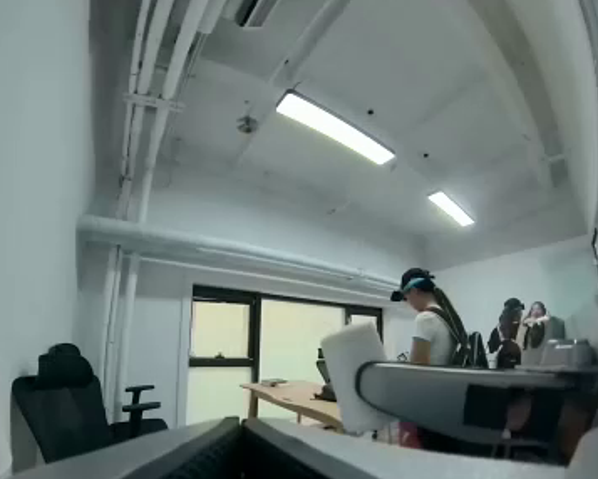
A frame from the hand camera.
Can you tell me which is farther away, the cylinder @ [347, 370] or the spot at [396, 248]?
The spot at [396, 248] is further.

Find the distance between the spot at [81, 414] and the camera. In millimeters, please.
It's roughly 781 millimeters from the lens.

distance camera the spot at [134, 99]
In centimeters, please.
That's 143.4 centimeters.

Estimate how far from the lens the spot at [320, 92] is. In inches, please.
Around 96.6 inches.

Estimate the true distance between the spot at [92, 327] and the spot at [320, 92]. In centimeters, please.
~309.1 centimeters

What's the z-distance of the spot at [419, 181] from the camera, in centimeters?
About 365.0 centimeters from the camera.

